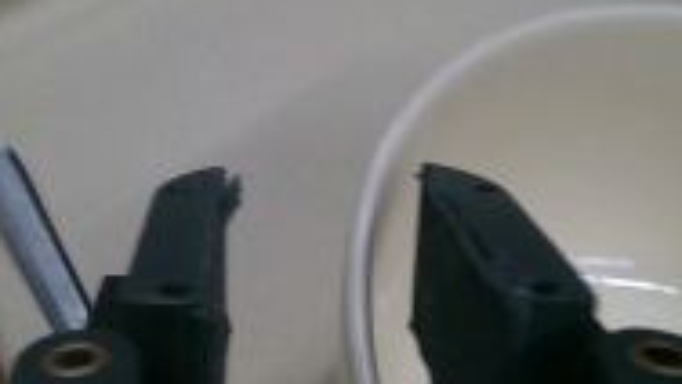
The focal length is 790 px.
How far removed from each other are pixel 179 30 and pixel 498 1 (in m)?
0.094

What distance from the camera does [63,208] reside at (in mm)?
165

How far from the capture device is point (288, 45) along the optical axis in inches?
8.11

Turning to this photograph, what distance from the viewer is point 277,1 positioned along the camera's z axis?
0.214 m

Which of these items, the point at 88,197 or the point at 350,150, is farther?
the point at 350,150

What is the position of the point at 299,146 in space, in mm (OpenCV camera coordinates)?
(-11, -11, 189)

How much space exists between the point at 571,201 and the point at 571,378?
0.105 metres

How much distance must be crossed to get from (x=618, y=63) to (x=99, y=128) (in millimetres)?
112

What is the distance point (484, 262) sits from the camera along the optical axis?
8.4 centimetres

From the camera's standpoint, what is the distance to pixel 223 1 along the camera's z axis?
210mm

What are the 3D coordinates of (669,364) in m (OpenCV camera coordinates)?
(0.029, 0.015, 0.073)

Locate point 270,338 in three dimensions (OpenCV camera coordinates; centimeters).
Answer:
(-1.5, 3.0, 16.0)

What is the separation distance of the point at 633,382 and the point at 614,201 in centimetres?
11.6

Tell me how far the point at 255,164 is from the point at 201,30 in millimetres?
44

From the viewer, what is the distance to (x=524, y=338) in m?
0.076

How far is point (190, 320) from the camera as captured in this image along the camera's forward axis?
0.237ft

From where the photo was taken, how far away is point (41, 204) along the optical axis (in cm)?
16.4

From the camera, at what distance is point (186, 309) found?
0.072 metres

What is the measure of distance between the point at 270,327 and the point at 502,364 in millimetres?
89
